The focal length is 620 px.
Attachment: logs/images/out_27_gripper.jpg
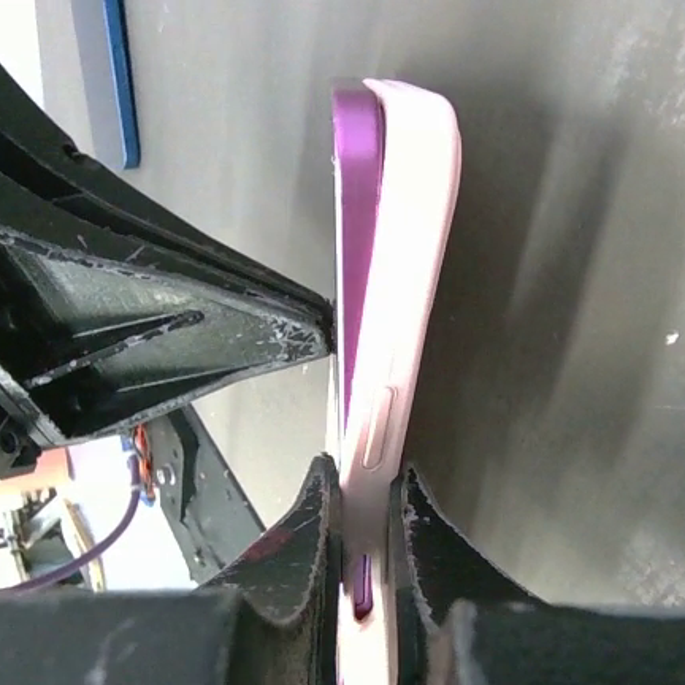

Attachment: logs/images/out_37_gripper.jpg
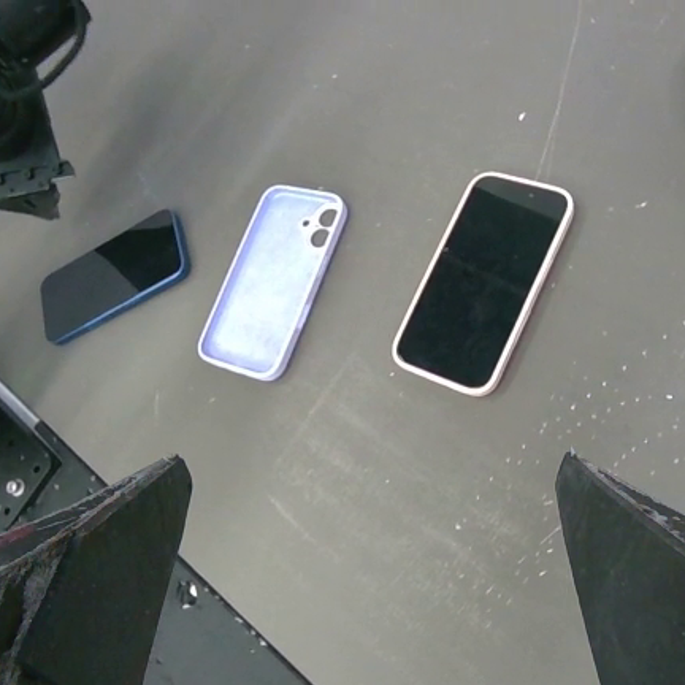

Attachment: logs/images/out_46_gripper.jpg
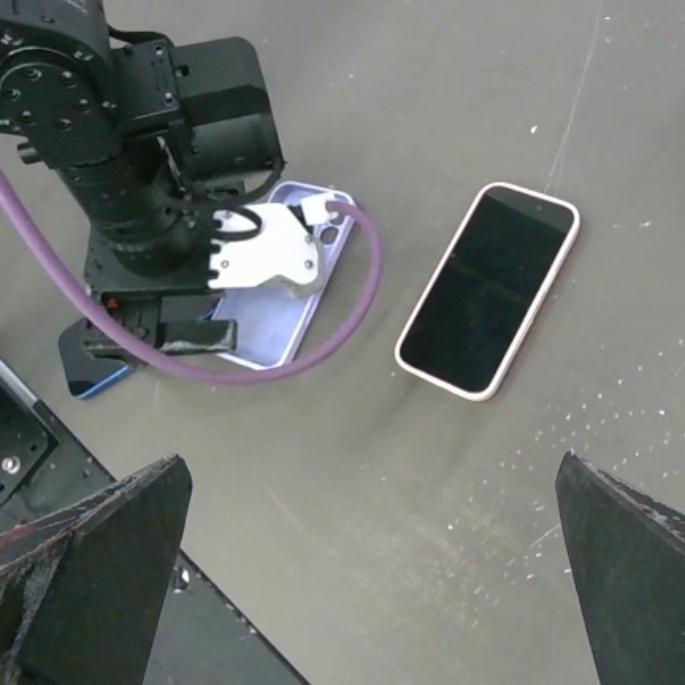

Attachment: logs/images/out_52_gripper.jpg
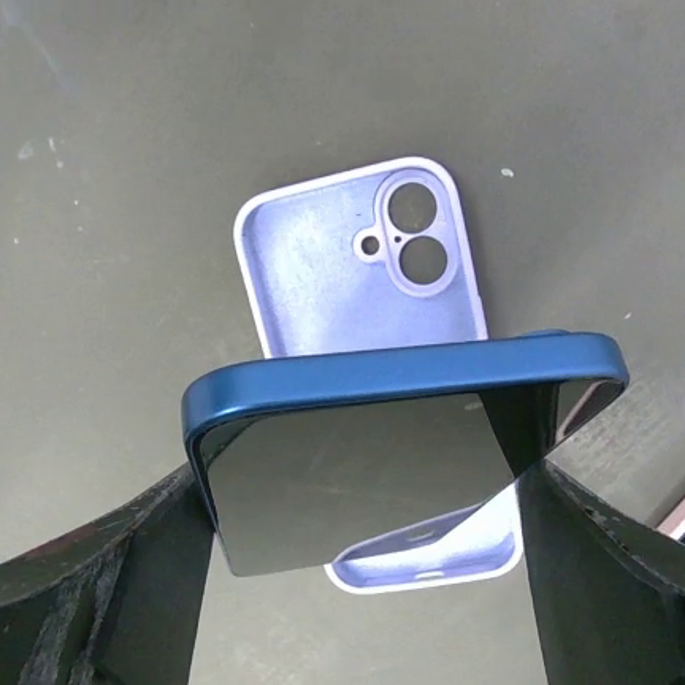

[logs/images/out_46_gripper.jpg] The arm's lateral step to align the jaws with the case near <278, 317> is 7.9 cm to the left.
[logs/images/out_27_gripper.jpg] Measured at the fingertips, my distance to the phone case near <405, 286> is 5.8 cm.
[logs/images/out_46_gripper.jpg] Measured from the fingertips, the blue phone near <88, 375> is 43.1 cm away.
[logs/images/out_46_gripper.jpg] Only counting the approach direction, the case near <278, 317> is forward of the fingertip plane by 26.3 cm.
